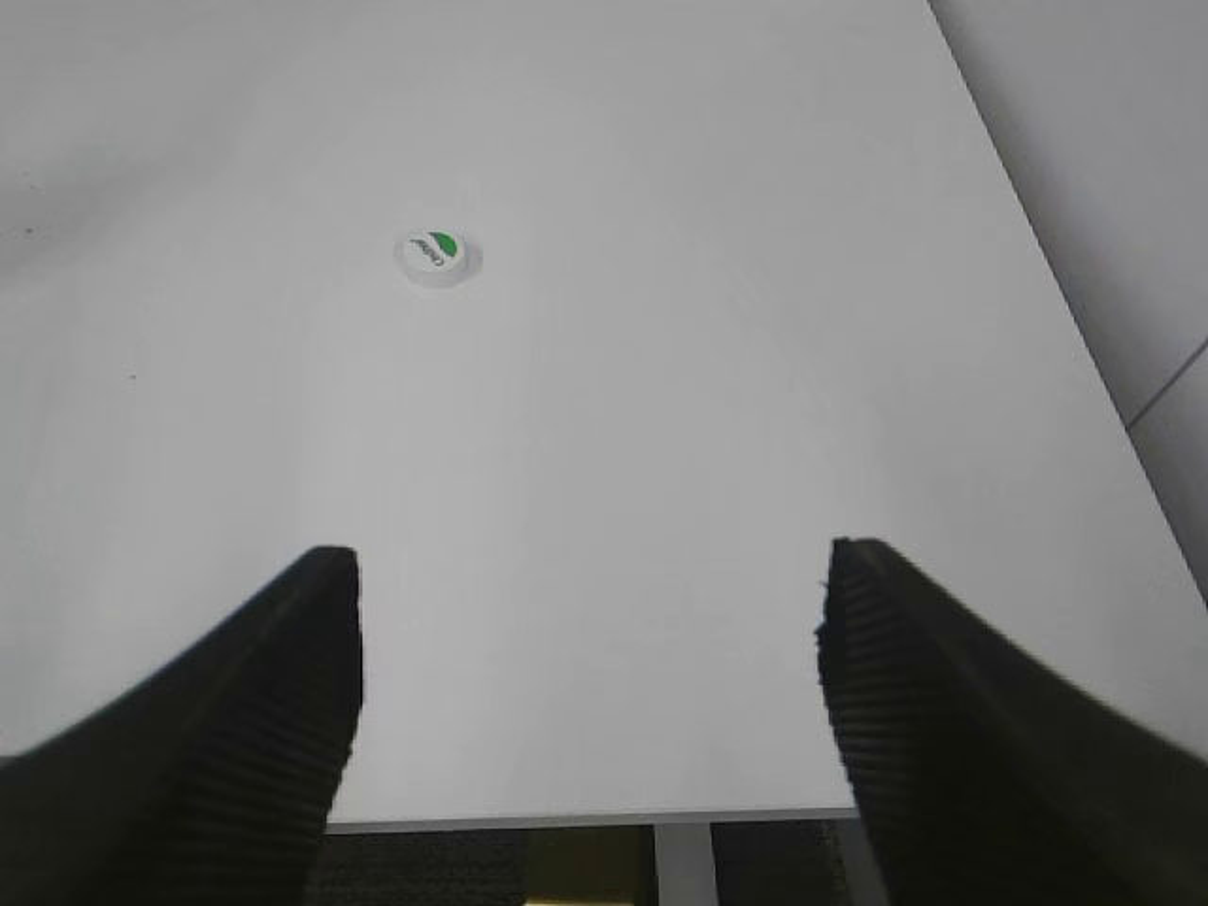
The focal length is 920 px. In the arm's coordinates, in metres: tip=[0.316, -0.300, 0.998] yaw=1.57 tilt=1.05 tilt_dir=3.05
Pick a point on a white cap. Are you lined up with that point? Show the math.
White cap: pixel (435, 259)
Going straight down, the gripper lands at: (490, 898)
Error right in the image ≈ -0.041 m
Error up in the image ≈ 0.281 m
Image right, in the arm's axes = (cos(yaw), sin(yaw)) = (cos(1.57), sin(1.57)) = (0.001, 1.000)
Image up, in the arm's axes = (-sin(yaw), cos(yaw)) = (-1.000, 0.001)
Move = error right × image right + error up × image up = -0.041 × (0.001, 1.000) + 0.281 × (-1.000, 0.001) = (-0.281, -0.041) m
Goal = tip + move = (0.316, -0.300) + (-0.281, -0.041) = (0.035, -0.341) m
Distance to move = √((-0.281)² + (-0.041)²) = 0.284 m
Lined up (within 0.02 m)? 0.284 ≥ 0.02, so no
